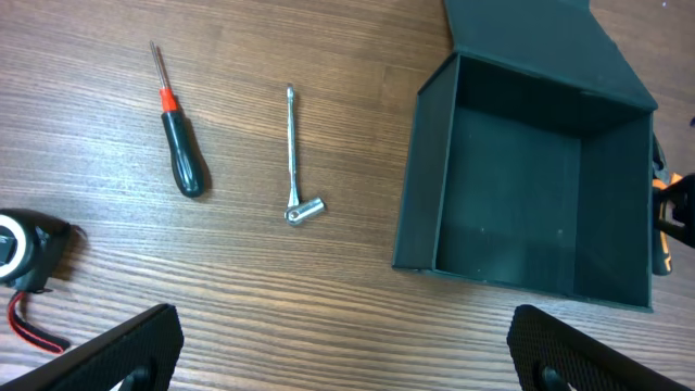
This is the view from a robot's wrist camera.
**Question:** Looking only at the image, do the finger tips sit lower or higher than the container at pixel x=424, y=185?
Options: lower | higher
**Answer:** lower

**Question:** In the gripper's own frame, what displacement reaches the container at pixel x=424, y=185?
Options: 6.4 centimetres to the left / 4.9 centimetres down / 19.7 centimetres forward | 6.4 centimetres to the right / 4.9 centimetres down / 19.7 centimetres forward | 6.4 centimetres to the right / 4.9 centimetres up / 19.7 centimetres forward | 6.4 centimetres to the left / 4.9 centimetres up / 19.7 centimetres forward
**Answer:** 6.4 centimetres to the right / 4.9 centimetres down / 19.7 centimetres forward

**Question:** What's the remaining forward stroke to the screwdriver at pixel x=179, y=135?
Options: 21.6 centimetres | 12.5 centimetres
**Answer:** 21.6 centimetres

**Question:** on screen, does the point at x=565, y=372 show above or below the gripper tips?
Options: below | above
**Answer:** below

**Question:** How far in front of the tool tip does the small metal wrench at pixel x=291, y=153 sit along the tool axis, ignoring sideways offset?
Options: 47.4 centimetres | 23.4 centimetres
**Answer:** 23.4 centimetres

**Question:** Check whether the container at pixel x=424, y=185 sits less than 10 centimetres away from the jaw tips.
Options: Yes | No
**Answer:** No

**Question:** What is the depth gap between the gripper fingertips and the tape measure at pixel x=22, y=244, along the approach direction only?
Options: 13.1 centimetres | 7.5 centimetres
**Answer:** 13.1 centimetres

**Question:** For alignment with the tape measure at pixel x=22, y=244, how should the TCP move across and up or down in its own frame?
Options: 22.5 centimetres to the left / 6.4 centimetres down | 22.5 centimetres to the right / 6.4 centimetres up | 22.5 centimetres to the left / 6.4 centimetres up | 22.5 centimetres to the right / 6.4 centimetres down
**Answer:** 22.5 centimetres to the left / 6.4 centimetres down

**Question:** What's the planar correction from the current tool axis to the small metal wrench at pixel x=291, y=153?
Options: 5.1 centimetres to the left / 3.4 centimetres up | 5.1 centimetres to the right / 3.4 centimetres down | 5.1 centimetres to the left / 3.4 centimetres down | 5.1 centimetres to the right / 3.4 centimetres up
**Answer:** 5.1 centimetres to the left / 3.4 centimetres down

